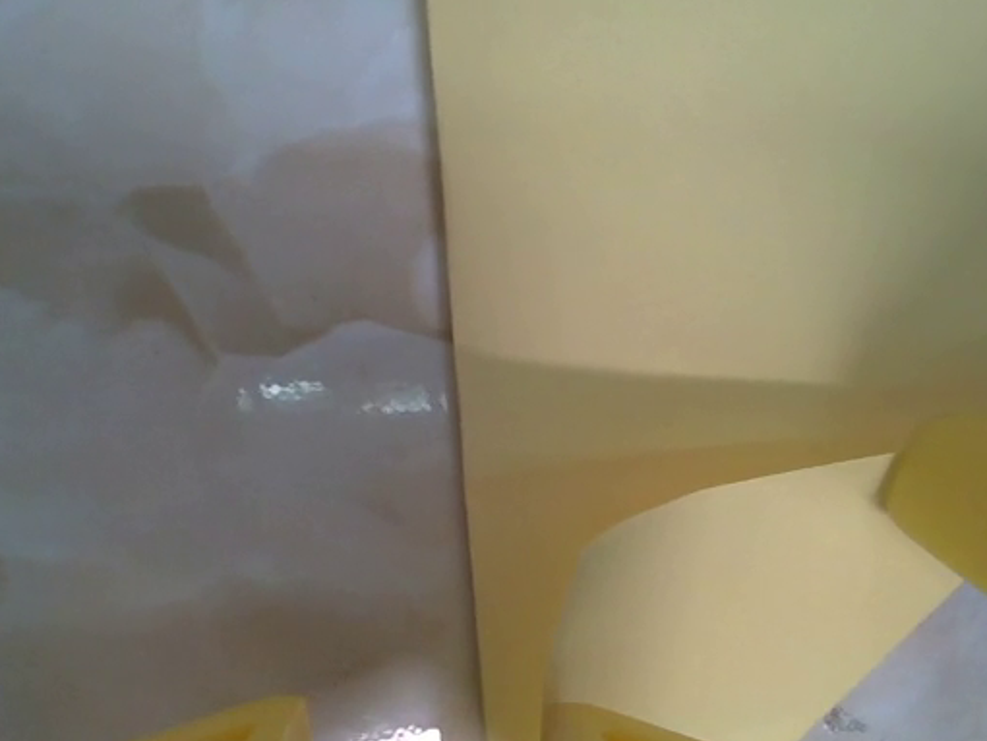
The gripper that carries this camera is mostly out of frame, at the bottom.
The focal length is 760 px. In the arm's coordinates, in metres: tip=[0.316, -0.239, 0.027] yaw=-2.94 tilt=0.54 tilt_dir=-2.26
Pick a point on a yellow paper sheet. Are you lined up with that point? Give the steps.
Yellow paper sheet: pixel (749, 231)
Going straight down, the gripper lands at: (385, 689)
Offset right in the picture ≈ 0.061 m
Offset up in the picture ≈ 0.067 m
Picture right, in the arm's axes = (cos(yaw), sin(yaw)) = (cos(-2.94), sin(-2.94)) = (-0.980, -0.200)
Picture up, in the arm's axes = (-sin(yaw), cos(yaw)) = (0.200, -0.980)
Move = offset right × picture right + offset up × picture up = 0.061 × (-0.980, -0.200) + 0.067 × (0.200, -0.980) = (-0.046, -0.078) m
New position = tip + move = (0.316, -0.239) + (-0.046, -0.078) = (0.270, -0.317) m
Length of the move = √((-0.046)² + (-0.078)²) = 0.091 m
Lined up (within 0.02 m)? 0.091 ≥ 0.02, so no
